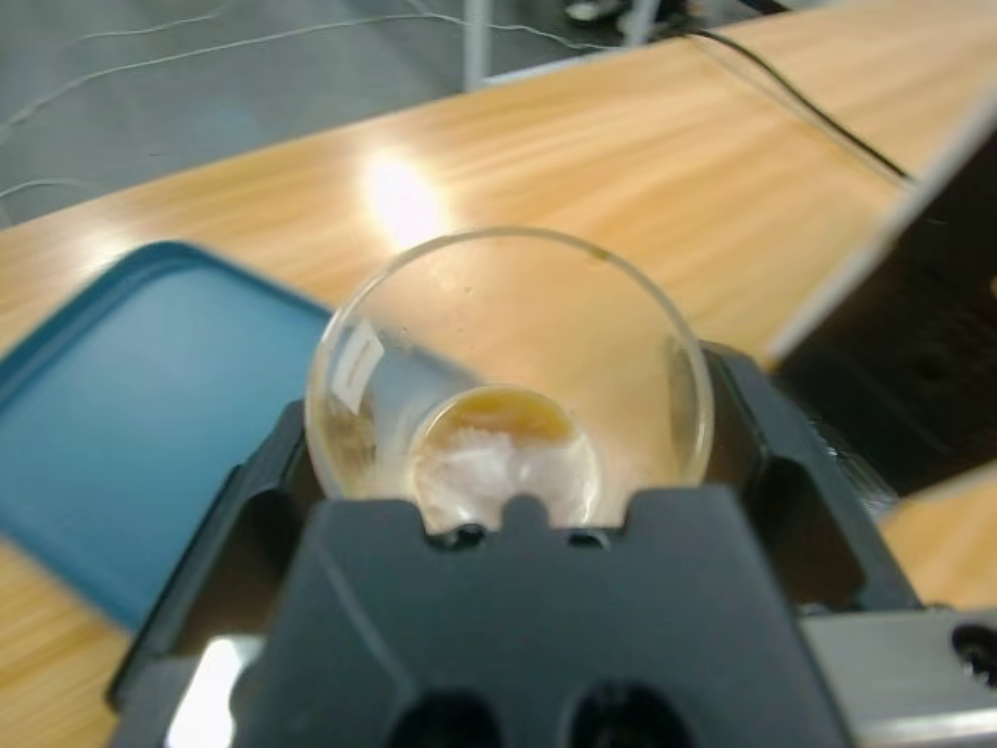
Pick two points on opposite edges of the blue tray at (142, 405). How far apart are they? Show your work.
Physical span ≈ 16.9 cm
Opposite edges: (29, 551), (230, 265)
Apparent span = √((230 − 29)² + (551 − 265)²) = 350 px
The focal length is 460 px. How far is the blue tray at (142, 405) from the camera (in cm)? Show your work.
Distance = focal length × physical span / apparent span = 460 × 16.9 / 350 = 22.2 cm
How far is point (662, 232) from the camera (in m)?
0.32
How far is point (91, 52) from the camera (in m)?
1.62
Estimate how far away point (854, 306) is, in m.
0.20
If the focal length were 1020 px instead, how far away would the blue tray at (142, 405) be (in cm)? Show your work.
Distance = focal length × physical span / apparent span = 1020 × 16.9 / 350 = 49.3 cm
